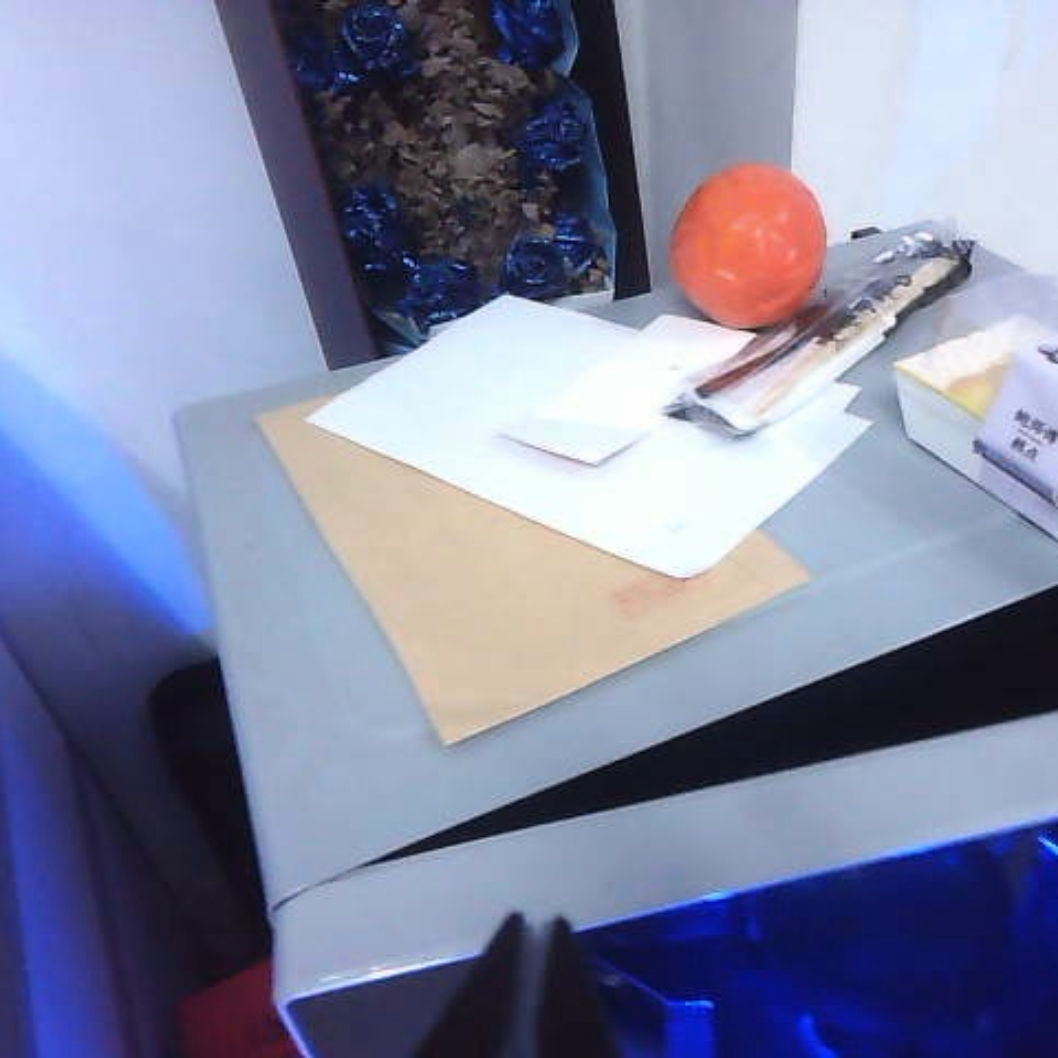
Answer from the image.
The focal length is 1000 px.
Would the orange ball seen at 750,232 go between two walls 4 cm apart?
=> No.
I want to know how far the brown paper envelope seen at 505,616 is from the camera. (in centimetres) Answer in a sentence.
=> The range from the camera to the brown paper envelope seen at 505,616 is 35.5 cm.
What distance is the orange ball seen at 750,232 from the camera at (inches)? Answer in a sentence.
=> From where the picture was taken, the orange ball seen at 750,232 is about 18.4 in away.
